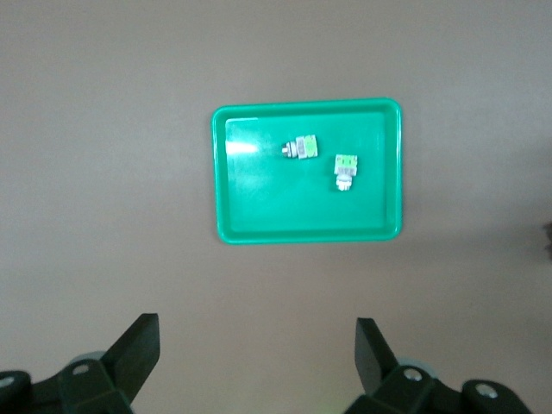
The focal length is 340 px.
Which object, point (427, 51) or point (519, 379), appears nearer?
point (427, 51)

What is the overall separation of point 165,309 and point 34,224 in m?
0.310

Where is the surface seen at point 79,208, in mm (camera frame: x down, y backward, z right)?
(-5, -651, -390)

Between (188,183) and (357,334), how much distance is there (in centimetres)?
54.1

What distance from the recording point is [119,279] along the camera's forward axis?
2.184ft

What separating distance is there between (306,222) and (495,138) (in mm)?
376

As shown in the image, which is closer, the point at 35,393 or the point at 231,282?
the point at 35,393

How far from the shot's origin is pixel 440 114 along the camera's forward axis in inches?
23.65

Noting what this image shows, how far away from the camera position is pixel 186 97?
616 mm

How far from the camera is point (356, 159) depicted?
0.592 metres

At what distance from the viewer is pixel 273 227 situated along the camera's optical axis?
639mm

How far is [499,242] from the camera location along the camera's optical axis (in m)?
0.625

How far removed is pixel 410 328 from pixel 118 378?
25.45 inches

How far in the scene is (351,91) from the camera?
0.603m

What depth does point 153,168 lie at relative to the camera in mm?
635

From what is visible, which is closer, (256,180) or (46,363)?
(256,180)

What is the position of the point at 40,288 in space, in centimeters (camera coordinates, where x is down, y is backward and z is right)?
(15.9, -67.5, -48.6)
